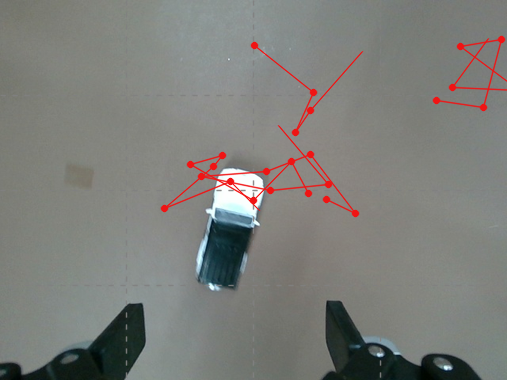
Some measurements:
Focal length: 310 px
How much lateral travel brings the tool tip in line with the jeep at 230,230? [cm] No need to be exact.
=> 2 left
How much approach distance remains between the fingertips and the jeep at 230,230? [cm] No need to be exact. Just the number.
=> 16
